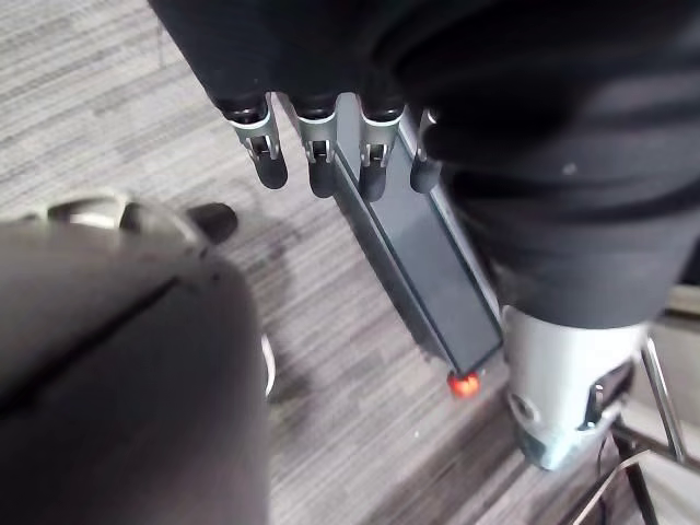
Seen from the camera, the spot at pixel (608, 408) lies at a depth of 9.0cm.
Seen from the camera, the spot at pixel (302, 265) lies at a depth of 57.3cm.
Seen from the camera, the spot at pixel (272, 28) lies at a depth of 7.1cm.
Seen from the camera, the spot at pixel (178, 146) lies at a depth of 49.9cm.
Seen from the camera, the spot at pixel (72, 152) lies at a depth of 45.8cm.
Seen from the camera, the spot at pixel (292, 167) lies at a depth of 55.7cm.
